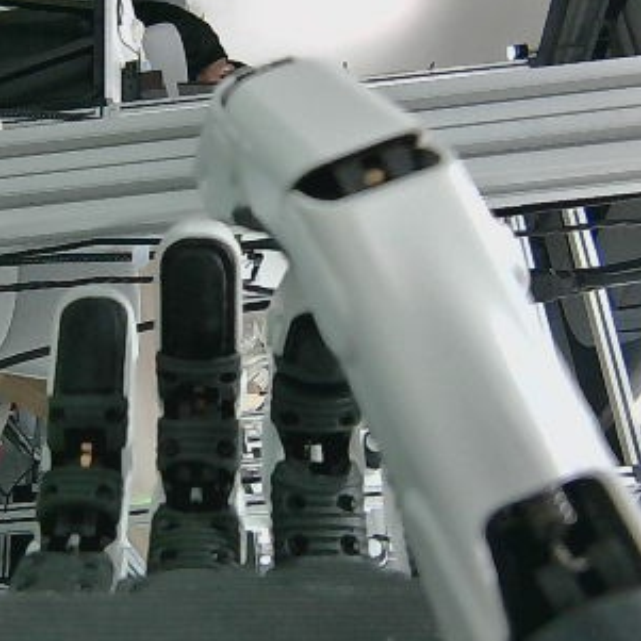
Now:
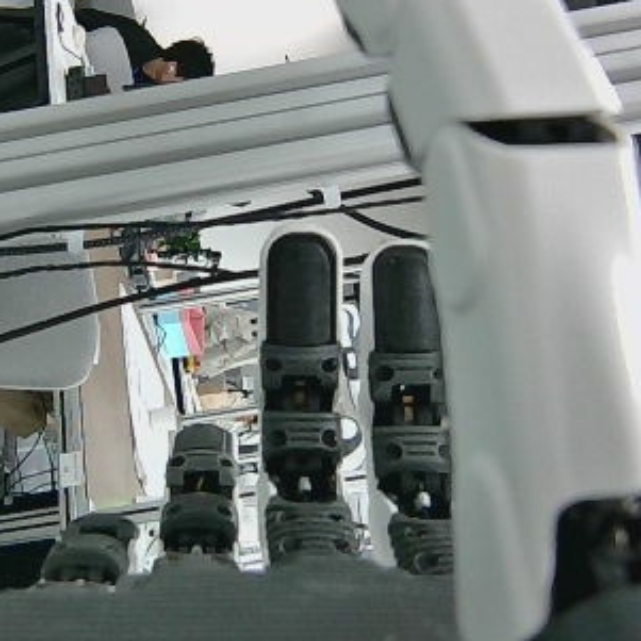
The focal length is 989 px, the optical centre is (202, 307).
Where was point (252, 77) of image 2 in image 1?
hidden
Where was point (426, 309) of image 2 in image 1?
hidden
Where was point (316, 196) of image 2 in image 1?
hidden
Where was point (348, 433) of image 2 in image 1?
hidden
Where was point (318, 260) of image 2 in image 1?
moved
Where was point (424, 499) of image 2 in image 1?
hidden
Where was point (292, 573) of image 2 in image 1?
on the gripper
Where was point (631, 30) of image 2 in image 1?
out of view
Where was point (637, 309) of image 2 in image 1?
moved
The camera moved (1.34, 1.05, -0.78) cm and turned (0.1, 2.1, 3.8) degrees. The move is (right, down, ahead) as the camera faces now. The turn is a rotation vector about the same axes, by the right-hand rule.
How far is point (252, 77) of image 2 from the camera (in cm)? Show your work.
In image 1: hidden, so can't triangulate
Depth: about 49.9 cm
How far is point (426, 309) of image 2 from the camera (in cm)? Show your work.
In image 1: hidden, so can't triangulate
Depth: about 21.7 cm
